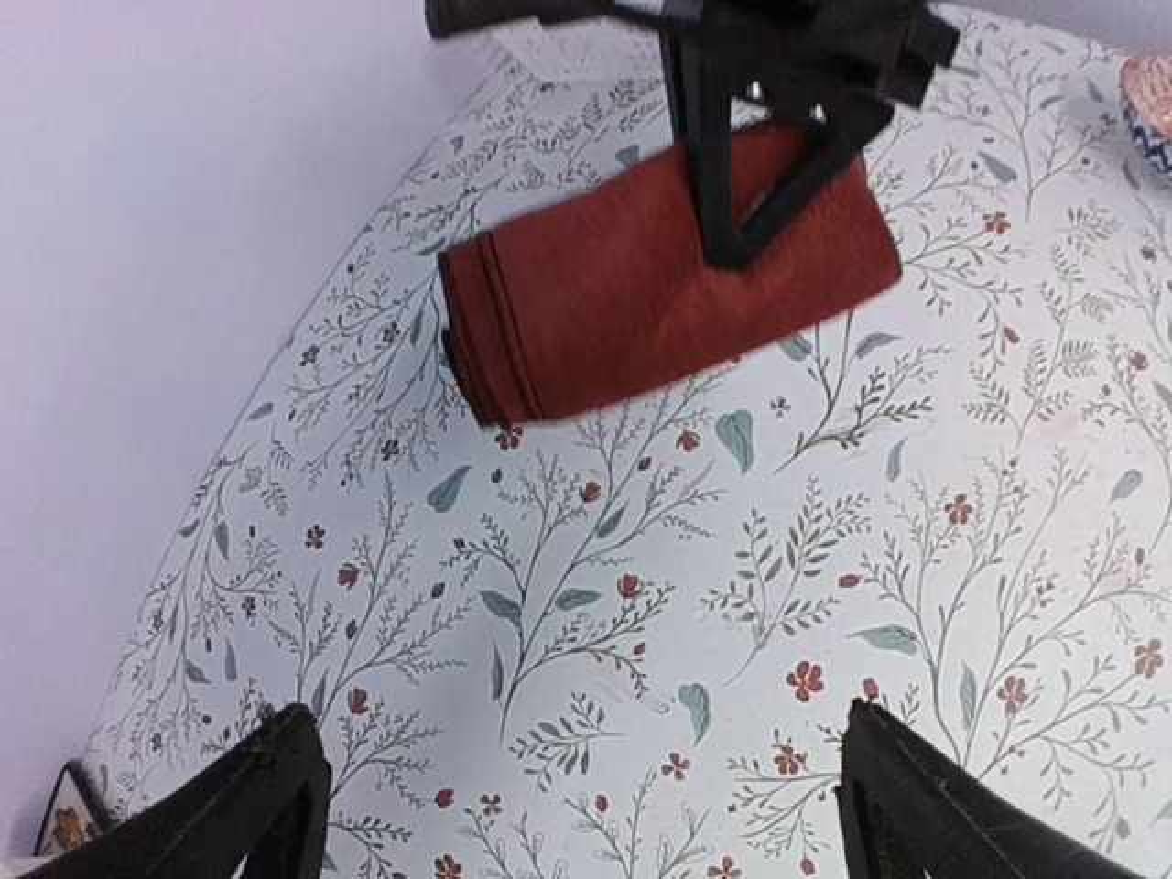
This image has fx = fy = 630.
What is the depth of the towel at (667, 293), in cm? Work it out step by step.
Physical span ≈ 6.6 cm
Endpoints: (618, 176), (700, 370)
Span in pixels = √((700 - 618)² + (370 - 176)²) = 211 px
Distance = focal length × physical span / span in pixels = 630 × 6.6 / 211 = 19.7 cm
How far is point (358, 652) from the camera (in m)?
0.321
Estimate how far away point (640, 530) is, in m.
0.299
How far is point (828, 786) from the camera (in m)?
0.221
